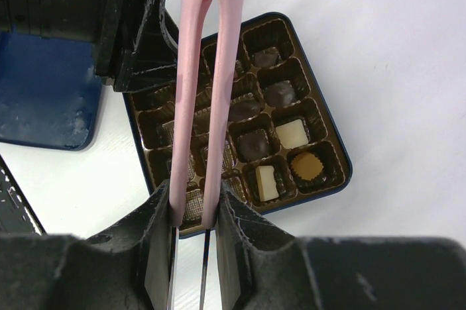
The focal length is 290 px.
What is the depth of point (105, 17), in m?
0.195
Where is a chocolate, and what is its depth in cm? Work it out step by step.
Location: (279, 93)
Endpoints: (266, 99), (293, 90)
Span in pixels = √((293 - 266)² + (99 - 90)²) = 28 px
Real span ≈ 3.0 cm
Depth = focal length × real span / span in pixels = 290 × 3.0 / 28 = 31.1 cm
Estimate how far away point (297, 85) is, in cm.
29.0
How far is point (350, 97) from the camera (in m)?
0.309
